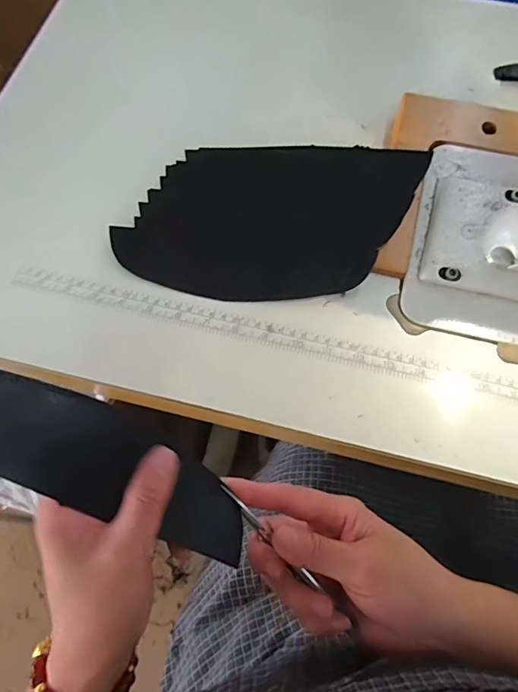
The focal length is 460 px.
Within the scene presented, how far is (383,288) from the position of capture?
15.62 inches

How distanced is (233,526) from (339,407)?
0.427 feet

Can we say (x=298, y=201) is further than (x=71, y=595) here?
Yes

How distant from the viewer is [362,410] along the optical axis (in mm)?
358

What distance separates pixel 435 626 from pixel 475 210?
0.324 metres

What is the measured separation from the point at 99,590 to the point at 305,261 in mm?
280

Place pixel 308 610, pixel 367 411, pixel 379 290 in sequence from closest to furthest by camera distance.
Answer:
pixel 308 610 → pixel 367 411 → pixel 379 290

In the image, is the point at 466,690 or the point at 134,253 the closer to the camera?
the point at 466,690

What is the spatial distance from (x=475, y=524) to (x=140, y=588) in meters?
0.391

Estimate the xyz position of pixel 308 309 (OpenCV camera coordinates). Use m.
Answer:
(0.042, -0.031, 0.387)

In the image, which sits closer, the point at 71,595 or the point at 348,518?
the point at 71,595

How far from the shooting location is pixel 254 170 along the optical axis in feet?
1.336

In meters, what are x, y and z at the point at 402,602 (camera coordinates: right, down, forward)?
(0.079, 0.141, 0.251)

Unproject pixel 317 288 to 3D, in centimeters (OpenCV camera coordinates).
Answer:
(4.9, -4.9, 38.9)

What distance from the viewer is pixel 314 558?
26.6cm

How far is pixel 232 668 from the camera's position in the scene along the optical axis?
1.211 ft

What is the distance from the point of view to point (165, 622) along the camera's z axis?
56.3cm

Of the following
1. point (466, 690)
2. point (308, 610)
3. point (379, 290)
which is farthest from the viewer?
point (379, 290)

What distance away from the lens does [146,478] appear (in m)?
0.244

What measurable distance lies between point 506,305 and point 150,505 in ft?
1.069

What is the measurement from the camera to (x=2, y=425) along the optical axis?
9.67 inches

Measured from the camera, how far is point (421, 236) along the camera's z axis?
40.1 cm

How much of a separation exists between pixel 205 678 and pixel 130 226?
1.281 feet
